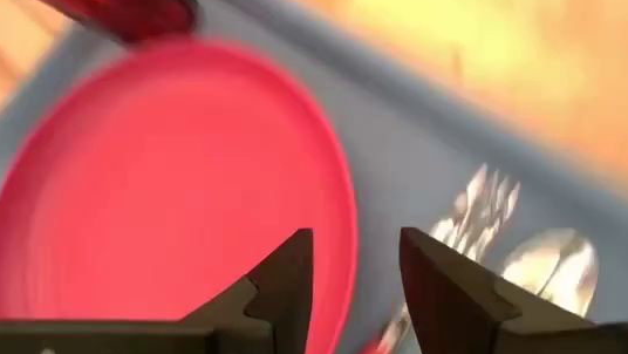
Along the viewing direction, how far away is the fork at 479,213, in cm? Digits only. 18.1
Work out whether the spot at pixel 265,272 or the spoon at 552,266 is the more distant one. spoon at 552,266
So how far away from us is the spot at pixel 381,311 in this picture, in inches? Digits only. 7.3
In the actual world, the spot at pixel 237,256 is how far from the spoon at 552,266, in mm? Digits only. 157
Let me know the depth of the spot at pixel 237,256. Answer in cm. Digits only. 21.4
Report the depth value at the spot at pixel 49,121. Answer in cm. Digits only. 25.1
